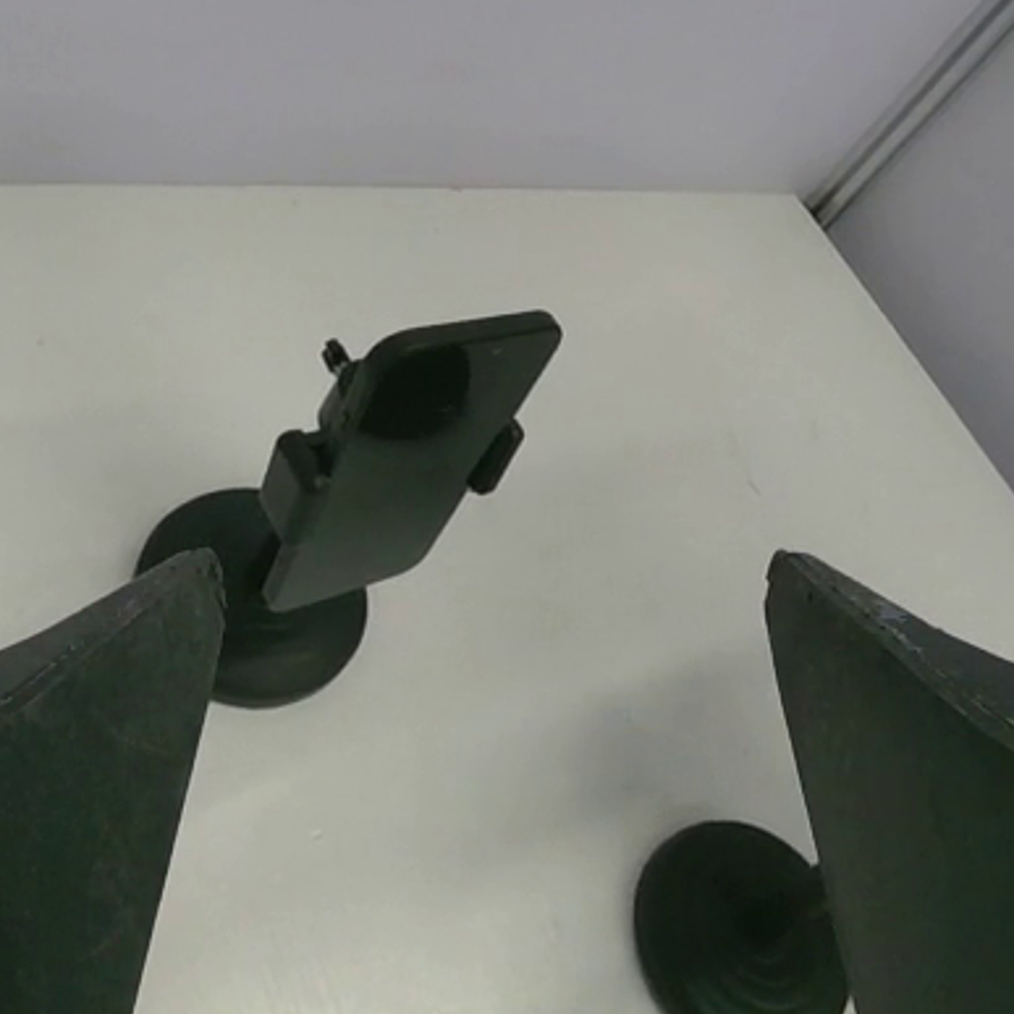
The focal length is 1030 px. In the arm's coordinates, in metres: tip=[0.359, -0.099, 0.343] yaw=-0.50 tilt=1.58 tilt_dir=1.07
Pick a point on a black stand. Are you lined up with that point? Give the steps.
Black stand: pixel (740, 957)
Going straight down, the gripper lands at: (109, 1011)
Gap right in the picture ≈ 0.276 m
Gap up in the picture ≈ 0.043 m
Picture right, in the arm's axes = (cos(yaw), sin(yaw)) = (cos(-0.50), sin(-0.50)) = (0.878, -0.479)
Picture up, in the arm's axes = (-sin(yaw), cos(yaw)) = (0.479, 0.878)
Move = gap right × picture right + gap up × picture up = 0.276 × (0.878, -0.479) + 0.043 × (0.479, 0.878) = (0.263, -0.094) m
Target = tip + move = (0.359, -0.099) + (0.263, -0.094) = (0.622, -0.193) m
Length of the move = √(0.263² + (-0.094)²) = 0.279 m
Lined up (within 0.02 m)? 0.279 ≥ 0.02, so no
